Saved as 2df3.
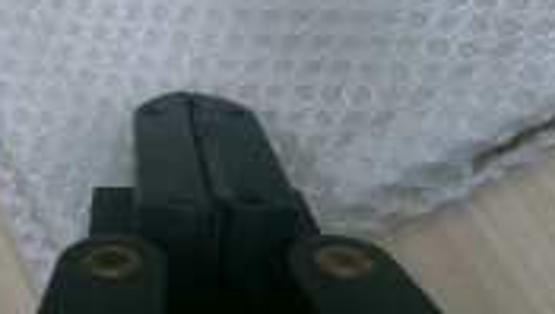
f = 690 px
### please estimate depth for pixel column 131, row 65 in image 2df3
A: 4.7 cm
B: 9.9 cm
B

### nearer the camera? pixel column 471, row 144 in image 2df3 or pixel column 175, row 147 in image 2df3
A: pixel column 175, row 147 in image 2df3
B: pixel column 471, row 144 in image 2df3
A

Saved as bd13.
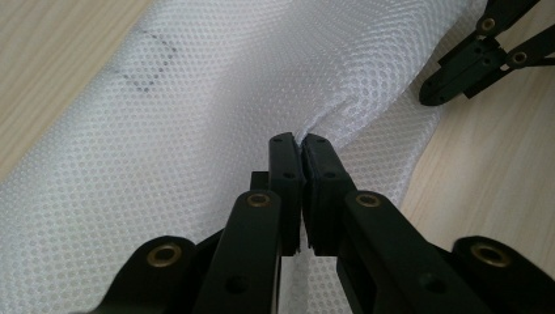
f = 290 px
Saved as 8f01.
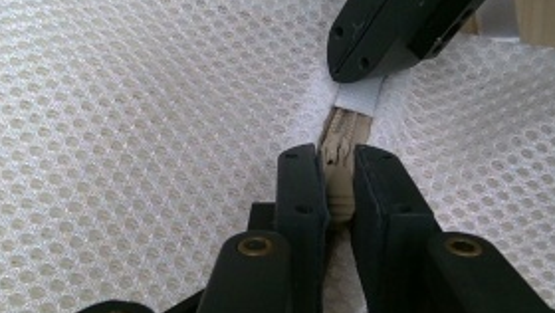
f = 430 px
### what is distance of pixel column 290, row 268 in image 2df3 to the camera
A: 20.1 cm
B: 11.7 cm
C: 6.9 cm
C

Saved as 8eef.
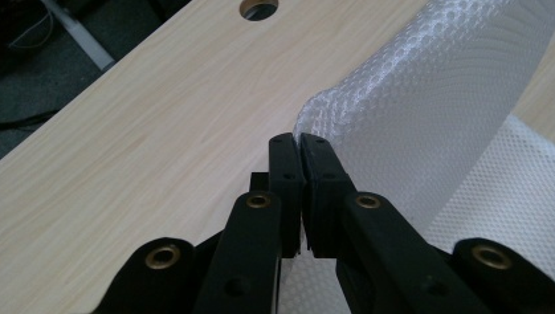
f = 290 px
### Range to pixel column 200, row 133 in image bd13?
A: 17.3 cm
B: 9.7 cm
A

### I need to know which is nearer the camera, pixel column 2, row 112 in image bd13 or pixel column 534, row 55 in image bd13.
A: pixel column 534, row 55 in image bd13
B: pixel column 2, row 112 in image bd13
A

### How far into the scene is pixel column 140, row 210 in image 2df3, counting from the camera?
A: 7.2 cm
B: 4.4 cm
A

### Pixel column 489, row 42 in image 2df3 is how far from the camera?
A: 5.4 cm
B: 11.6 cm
B

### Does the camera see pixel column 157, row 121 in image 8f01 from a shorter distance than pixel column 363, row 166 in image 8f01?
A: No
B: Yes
A

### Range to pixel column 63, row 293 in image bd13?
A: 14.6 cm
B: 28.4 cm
A

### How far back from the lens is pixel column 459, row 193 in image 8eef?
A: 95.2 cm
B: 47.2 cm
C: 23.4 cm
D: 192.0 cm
C

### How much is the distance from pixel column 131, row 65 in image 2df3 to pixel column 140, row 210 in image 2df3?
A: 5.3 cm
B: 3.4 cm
B

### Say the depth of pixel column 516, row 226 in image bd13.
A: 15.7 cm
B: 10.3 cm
A

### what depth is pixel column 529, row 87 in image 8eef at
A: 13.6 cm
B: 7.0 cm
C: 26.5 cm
C

